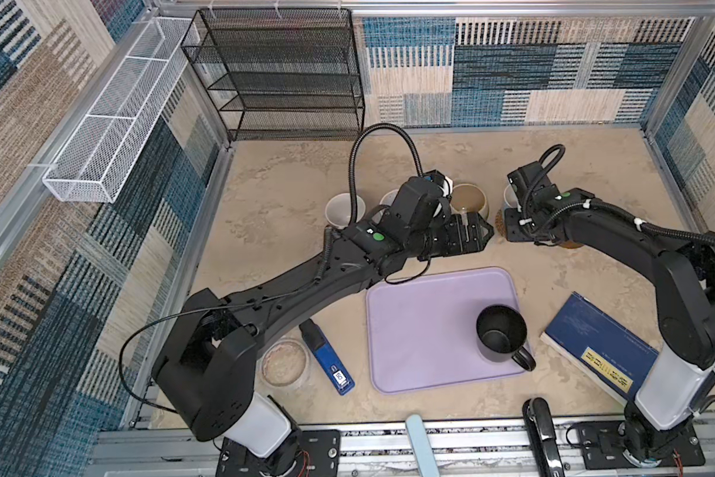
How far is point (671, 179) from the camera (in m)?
1.170
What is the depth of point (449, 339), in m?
0.852
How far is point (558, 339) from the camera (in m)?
0.847
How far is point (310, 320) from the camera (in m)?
0.841
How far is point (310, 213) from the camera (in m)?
1.066
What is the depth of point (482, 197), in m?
0.973
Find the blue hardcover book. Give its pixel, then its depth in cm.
(587, 338), 85.9 cm
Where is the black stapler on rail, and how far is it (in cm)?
(535, 410), 74.3 cm
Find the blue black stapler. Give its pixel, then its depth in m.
(339, 369), 0.799 m
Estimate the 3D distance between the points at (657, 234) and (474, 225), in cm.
26.6
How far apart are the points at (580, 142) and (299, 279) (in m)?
0.919
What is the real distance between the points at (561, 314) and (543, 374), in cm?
12.3
